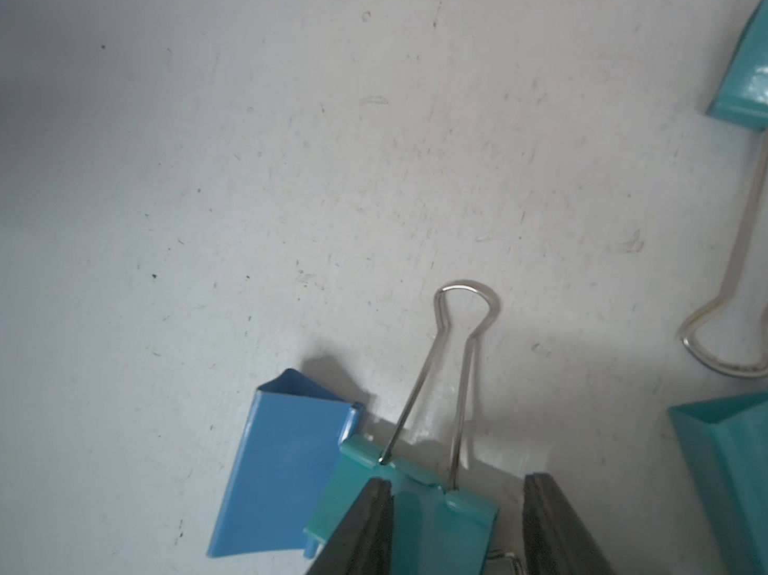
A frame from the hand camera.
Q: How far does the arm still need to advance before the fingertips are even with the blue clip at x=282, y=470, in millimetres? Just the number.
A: 8
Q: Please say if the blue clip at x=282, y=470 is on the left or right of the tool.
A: left
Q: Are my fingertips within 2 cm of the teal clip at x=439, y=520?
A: yep
